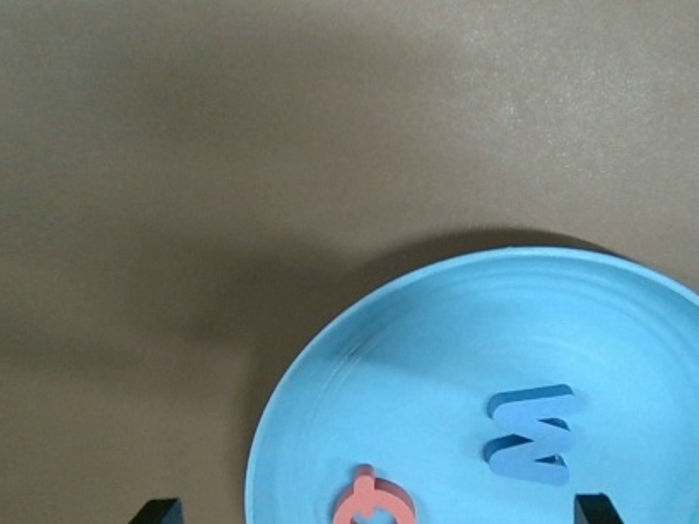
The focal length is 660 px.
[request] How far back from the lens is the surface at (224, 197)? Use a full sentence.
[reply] Relative to the camera, the surface at (224, 197) sits at a depth of 235 mm.
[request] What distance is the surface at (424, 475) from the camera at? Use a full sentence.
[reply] The surface at (424, 475) lies at roughly 253 mm from the camera.
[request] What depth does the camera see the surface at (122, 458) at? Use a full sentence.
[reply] The scene depth at the surface at (122, 458) is 265 mm.
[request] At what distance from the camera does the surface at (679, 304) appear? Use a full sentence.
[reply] The depth of the surface at (679, 304) is 212 mm.
